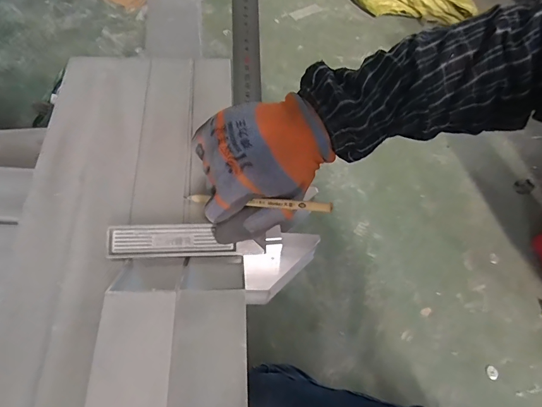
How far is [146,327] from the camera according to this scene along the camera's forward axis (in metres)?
0.261

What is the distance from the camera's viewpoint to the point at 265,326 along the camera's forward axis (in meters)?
0.936

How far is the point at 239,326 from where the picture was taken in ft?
0.864

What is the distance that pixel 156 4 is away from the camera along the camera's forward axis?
0.711 meters

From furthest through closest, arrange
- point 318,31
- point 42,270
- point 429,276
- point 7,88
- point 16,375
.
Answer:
point 318,31 → point 7,88 → point 429,276 → point 42,270 → point 16,375

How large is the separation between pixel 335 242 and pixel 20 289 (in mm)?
877

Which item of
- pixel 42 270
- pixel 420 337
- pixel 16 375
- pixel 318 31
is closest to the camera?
pixel 16 375

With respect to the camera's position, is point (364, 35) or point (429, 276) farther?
point (364, 35)

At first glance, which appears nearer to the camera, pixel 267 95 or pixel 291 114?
pixel 291 114

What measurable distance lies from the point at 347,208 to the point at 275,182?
87.1cm

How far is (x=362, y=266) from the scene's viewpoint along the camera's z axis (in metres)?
1.056

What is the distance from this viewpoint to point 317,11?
5.434 ft

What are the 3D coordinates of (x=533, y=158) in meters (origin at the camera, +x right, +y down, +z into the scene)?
(0.893, -0.151, 1.276)

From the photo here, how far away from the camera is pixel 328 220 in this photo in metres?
1.116

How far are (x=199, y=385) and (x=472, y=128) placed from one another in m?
0.320

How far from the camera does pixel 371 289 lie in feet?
3.344

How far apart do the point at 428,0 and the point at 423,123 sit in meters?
1.598

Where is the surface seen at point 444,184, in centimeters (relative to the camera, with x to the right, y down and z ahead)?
(56.2, -6.0, 121.7)

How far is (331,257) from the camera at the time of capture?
1067 mm

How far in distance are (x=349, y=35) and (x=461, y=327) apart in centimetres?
122.4

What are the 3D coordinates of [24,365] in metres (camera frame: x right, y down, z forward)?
(-0.187, 0.123, 0.285)

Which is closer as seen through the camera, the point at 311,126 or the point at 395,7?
the point at 311,126

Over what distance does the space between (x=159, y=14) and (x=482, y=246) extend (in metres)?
1.055
